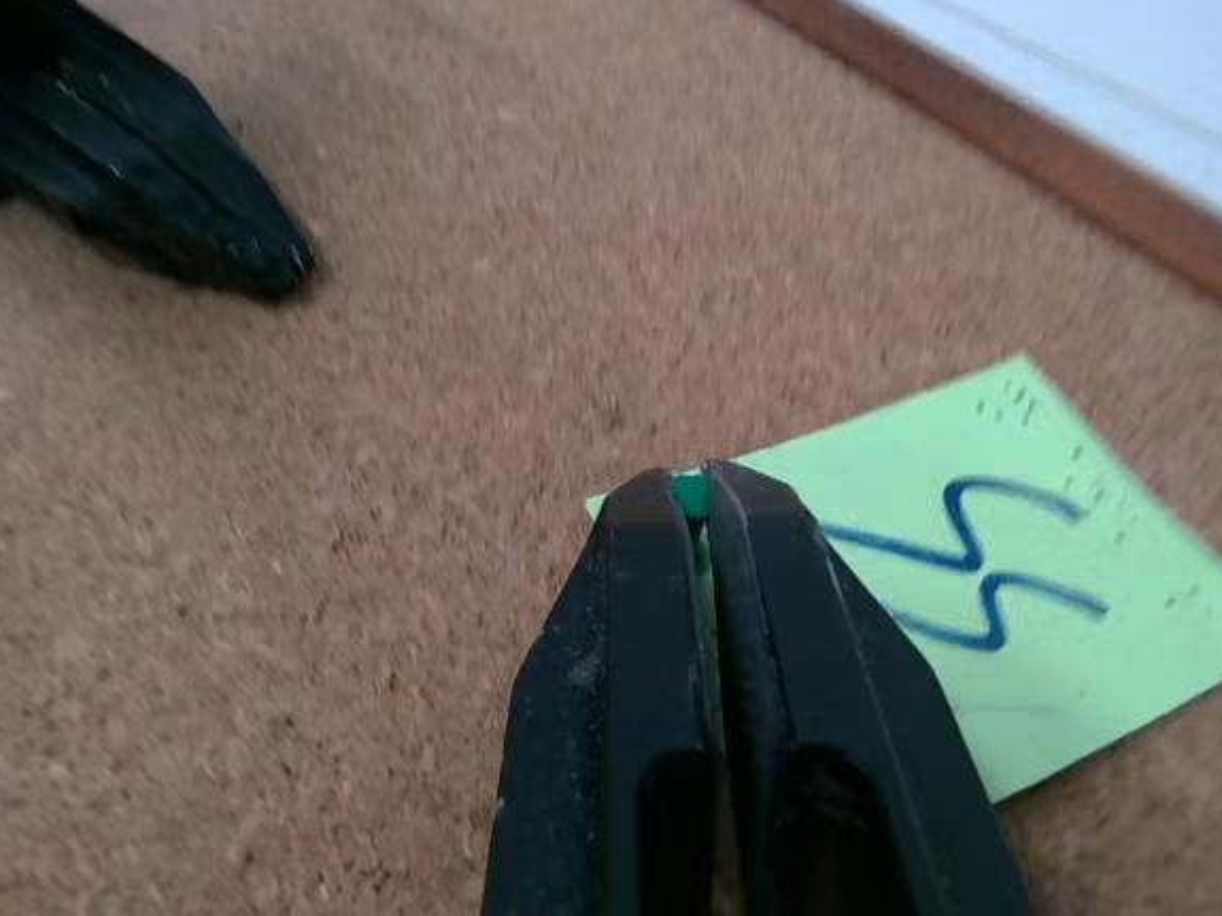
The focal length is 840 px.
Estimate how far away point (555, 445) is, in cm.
12.7
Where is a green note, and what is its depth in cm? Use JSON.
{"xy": [1067, 608], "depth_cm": 10.9}
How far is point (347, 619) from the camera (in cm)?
11.2
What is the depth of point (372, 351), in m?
0.140
